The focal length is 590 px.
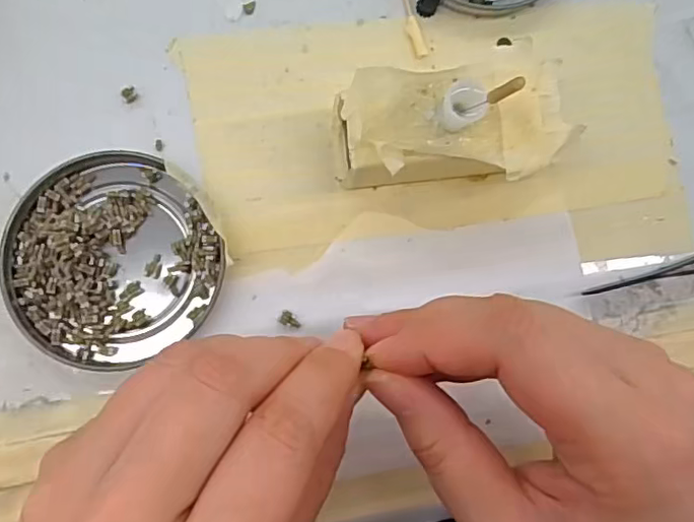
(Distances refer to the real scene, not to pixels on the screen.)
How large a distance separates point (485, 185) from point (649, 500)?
13.3cm

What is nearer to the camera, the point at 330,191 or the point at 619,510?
the point at 619,510

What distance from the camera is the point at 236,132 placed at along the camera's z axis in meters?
0.234

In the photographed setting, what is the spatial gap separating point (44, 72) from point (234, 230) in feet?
0.328

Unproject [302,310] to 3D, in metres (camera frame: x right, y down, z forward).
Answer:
(-0.017, 0.019, 0.229)

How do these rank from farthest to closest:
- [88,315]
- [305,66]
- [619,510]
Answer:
[305,66]
[88,315]
[619,510]

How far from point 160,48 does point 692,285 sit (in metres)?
0.238

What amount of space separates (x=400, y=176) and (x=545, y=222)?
0.062 meters

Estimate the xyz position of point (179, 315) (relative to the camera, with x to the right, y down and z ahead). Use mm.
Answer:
(-64, 20, 224)

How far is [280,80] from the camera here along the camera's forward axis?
0.238 m

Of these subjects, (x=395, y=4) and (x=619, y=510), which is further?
(x=395, y=4)

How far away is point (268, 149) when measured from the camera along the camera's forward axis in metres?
0.235

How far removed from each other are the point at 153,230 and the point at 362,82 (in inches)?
3.95

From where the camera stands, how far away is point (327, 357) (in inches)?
6.48

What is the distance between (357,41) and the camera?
24.1cm

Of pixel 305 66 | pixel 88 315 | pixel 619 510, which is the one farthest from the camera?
pixel 305 66

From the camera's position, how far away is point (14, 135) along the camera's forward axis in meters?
0.229

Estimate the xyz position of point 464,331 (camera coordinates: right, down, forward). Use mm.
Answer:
(30, 18, 150)

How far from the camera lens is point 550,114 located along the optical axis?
0.684ft

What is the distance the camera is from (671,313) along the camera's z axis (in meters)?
0.239

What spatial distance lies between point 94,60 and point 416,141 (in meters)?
0.135

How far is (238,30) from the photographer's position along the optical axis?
0.782 feet

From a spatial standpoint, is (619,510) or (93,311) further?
(93,311)
